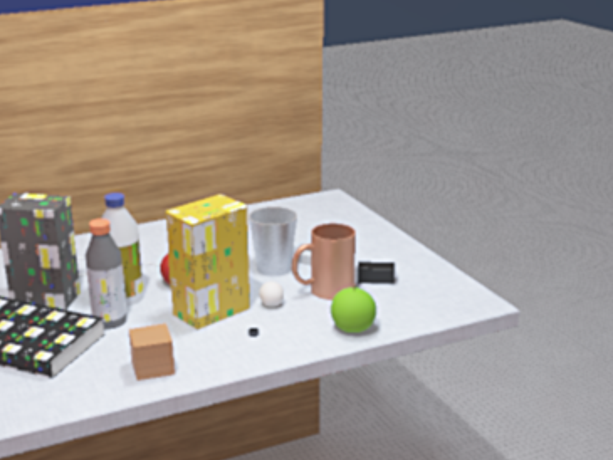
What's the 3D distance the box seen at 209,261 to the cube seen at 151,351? 0.18 meters.
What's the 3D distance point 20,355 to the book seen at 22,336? 0.05 meters.
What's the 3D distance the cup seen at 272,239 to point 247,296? 0.13 meters.
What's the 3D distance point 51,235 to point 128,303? 0.16 meters.
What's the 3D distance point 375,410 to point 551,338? 0.66 meters.
